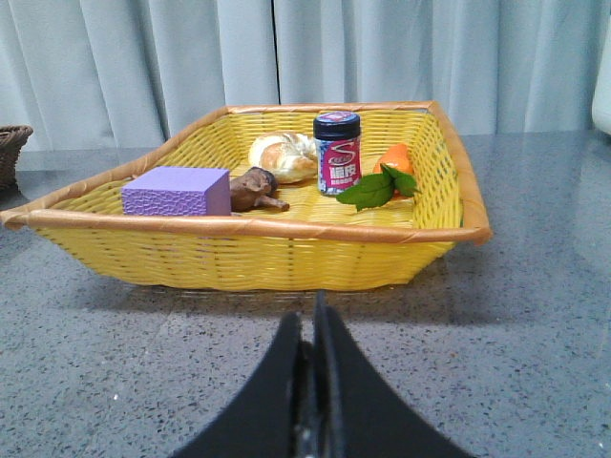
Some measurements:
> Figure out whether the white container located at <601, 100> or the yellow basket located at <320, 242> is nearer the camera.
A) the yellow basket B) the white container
A
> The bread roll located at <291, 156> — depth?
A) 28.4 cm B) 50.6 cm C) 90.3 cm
B
